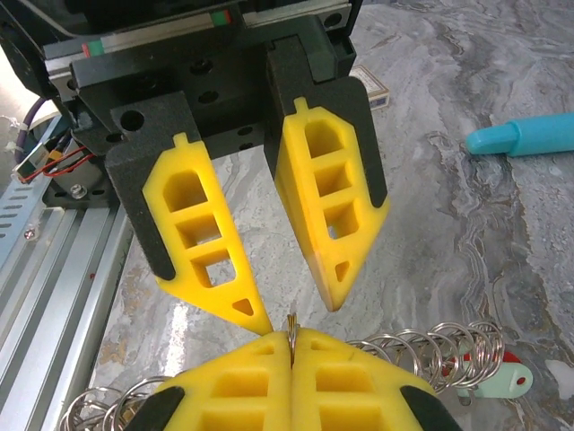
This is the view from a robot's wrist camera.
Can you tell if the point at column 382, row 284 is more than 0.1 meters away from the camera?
yes
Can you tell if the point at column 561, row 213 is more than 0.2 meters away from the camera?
yes
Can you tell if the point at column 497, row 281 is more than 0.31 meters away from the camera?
no
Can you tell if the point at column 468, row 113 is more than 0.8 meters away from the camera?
no
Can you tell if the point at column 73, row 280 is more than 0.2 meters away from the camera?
yes
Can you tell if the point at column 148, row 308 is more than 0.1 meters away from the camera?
yes
